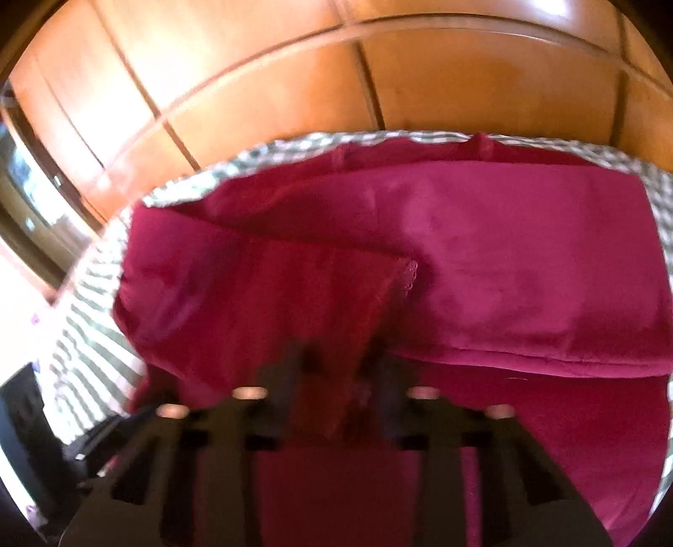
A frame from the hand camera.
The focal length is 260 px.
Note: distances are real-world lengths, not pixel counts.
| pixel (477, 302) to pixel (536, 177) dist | 0.10 m |
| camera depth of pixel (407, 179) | 0.15 m |
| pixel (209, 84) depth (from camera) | 0.29 m |
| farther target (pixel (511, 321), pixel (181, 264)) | pixel (181, 264) |
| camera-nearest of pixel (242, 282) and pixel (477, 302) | pixel (477, 302) |
